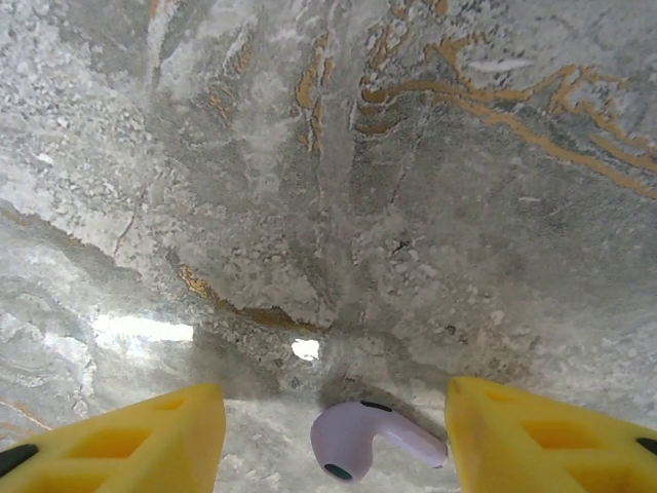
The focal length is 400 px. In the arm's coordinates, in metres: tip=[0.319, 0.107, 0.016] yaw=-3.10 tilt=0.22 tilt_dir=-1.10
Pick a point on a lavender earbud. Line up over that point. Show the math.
Lavender earbud: pixel (364, 443)
Where the gripper would land: (335, 391)
Gap right in the picture ≈ 0.008 m
Gap up in the picture ≈ -0.009 m
Picture right, in the arm's axes = (cos(yaw), sin(yaw)) = (cos(-3.10), sin(-3.10)) = (-0.999, -0.042)
Picture up, in the arm's axes = (-sin(yaw), cos(yaw)) = (0.042, -0.999)
Move = gap right * picture right + gap up * picture up = 0.008 * (-0.999, -0.042) + (-0.009) * (0.042, -0.999) = (-0.008, 0.009) m
Goal = tip + move = (0.319, 0.107) + (-0.008, 0.009) = (0.311, 0.116) m
Length of the move = sqrt((-0.008)^2 + 0.009^2) = 0.012 m
Lined up to begin with (within 0.02 m)? 0.012 < 0.02, so yes
